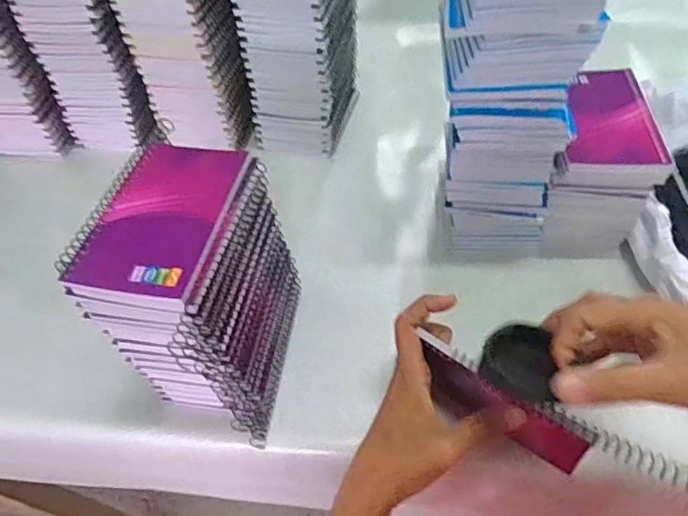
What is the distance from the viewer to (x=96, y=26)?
0.525m

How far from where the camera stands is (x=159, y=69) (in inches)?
21.87

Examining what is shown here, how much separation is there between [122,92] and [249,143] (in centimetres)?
14.5

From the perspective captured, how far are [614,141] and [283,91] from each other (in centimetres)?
32.6

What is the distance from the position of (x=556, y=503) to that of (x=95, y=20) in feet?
1.943

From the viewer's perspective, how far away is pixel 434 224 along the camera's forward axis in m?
0.549

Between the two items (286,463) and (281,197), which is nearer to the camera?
(286,463)

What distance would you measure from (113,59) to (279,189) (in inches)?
8.37

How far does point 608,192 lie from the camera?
453mm

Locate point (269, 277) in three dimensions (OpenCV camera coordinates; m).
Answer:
(-0.059, 0.015, 0.425)

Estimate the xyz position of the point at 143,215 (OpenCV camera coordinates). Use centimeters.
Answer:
(-13.1, -2.8, 35.3)

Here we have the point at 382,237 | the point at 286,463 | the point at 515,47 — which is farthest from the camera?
the point at 382,237

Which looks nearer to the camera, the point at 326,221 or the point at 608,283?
the point at 608,283

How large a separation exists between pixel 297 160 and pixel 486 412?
376 mm

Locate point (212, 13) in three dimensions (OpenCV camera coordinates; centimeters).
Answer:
(-12.4, -22.9, 50.6)

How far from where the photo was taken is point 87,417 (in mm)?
501

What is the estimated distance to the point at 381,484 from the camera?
0.345 meters

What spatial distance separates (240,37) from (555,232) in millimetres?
358

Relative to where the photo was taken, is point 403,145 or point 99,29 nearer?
point 99,29

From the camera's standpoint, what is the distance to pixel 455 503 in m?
0.463

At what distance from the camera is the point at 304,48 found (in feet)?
1.724

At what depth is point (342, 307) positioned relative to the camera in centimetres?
50.1

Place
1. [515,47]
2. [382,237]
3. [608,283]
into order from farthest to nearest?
[382,237]
[608,283]
[515,47]
